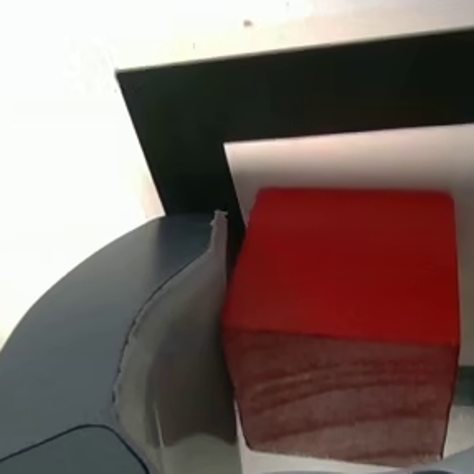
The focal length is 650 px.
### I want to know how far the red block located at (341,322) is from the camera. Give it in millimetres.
Depth: 107 mm.

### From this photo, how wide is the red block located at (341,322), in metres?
Approximately 0.038 m.

